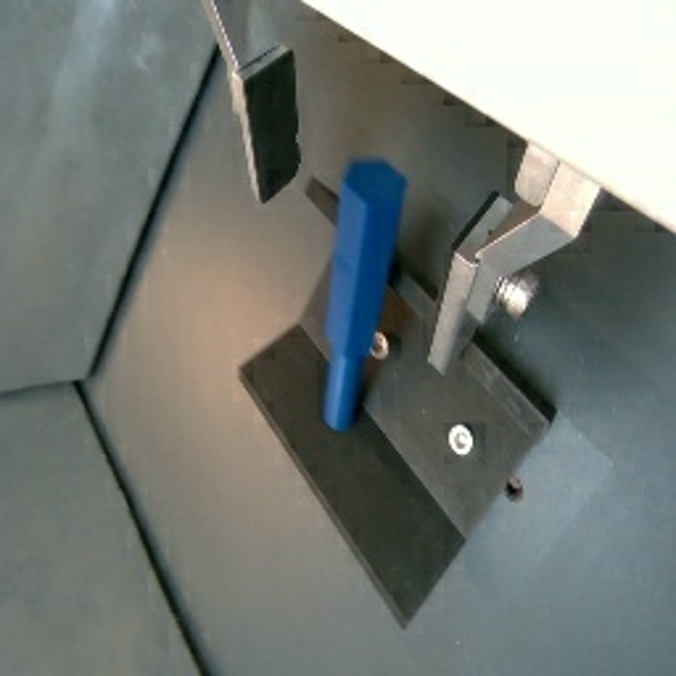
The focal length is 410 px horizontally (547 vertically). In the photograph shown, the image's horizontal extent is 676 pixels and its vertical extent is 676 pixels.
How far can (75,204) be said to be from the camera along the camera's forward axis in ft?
0.98

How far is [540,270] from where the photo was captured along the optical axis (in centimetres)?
17.8

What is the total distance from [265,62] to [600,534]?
18.5 centimetres

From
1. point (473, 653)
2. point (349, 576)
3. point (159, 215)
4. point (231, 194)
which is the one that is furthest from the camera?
point (159, 215)

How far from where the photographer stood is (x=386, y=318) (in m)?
0.20

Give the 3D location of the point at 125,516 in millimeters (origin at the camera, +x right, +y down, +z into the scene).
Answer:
(-153, 100, 305)

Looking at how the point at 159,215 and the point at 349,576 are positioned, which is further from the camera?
the point at 159,215

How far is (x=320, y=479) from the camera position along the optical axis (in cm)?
18.9

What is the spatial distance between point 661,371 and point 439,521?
9.8cm

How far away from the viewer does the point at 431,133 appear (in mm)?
204

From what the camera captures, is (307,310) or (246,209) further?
(246,209)

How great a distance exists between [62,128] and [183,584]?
25.2 cm

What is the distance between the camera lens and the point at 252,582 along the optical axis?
0.25 meters

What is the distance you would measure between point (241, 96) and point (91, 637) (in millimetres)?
276

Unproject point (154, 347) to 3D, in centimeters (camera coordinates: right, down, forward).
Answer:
(-13.2, 0.5, 30.7)

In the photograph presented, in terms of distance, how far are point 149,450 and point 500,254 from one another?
282mm

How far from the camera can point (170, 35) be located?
27.1cm

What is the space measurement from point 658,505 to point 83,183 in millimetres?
358

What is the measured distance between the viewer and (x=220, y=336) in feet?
0.89

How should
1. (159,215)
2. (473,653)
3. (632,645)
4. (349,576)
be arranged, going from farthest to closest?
(159,215)
(349,576)
(473,653)
(632,645)

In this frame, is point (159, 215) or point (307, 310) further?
point (159, 215)

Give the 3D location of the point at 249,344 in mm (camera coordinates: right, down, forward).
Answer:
(-51, 3, 259)

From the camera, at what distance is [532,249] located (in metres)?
0.09
